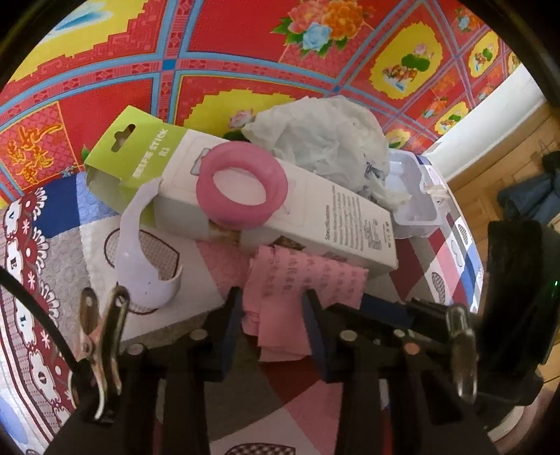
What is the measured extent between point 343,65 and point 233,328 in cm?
20.6

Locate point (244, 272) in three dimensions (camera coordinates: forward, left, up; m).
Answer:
(0.134, 0.016, -0.021)

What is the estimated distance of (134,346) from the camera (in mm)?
65

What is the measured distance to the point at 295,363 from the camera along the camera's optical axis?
12.2cm

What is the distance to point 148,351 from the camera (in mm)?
66

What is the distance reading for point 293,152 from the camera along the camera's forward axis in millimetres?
143

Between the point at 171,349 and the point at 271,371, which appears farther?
the point at 271,371

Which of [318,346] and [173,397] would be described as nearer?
[173,397]

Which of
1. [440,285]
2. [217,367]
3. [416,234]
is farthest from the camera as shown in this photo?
[440,285]

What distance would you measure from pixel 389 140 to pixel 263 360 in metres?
0.370

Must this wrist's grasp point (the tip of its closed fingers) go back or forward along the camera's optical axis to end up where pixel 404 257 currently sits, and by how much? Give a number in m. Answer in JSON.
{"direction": "forward", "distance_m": 0.077}

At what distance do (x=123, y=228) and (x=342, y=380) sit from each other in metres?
0.116

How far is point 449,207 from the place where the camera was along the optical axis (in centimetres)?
22.0

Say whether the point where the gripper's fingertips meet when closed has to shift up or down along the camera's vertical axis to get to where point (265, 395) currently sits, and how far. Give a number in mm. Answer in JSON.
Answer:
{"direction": "down", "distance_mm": 61}

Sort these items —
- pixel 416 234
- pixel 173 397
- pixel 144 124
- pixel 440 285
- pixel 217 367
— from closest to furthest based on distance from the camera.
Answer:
pixel 173 397 → pixel 217 367 → pixel 144 124 → pixel 416 234 → pixel 440 285

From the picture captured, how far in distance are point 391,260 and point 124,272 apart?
0.170 metres

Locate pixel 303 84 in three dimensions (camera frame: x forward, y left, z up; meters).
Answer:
(0.141, -0.027, 0.127)

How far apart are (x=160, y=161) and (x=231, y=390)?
13.4 centimetres

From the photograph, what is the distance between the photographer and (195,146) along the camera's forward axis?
0.109m

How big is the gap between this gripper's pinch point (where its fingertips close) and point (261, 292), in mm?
13

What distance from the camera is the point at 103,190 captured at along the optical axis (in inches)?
3.60

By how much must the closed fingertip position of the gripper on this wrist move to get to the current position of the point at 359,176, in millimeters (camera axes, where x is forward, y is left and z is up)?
(24, -71, 84)

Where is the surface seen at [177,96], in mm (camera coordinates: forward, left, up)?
(109, 62, 94)

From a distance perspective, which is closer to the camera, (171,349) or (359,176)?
(171,349)

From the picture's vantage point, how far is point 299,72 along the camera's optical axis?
0.415 ft

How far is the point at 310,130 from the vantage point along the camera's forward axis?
0.135 meters

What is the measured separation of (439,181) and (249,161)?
0.550 meters
